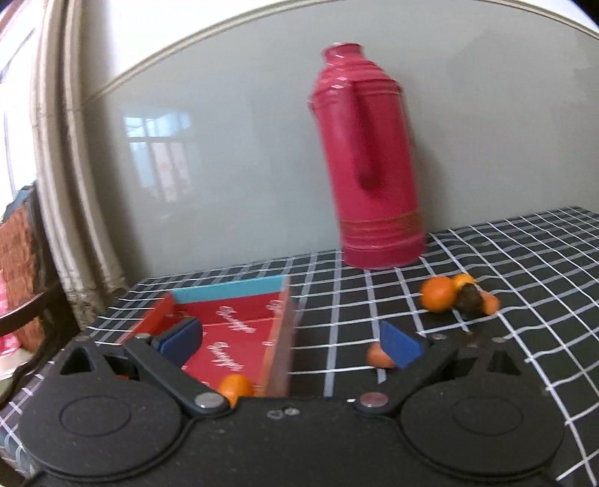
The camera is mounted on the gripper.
From the camera's point of view, is the spot at (188,63) more than 0.3 metres away? Yep.
From the camera's point of view, is the dark fruit @ (470,300) more than 0.1 metres away? Yep.
From the camera's point of view, is the tall red thermos @ (369,157) more than 0.48 metres away? Nope.
From the camera's point of view, is the red open box @ (240,330) more than 0.2 metres away? Yep.
From the camera's point of view, is the spot at (270,229) more than 0.2 metres away? Yep.
From the camera's point of view, is the spot at (233,299) more than 0.5 metres away? Nope.
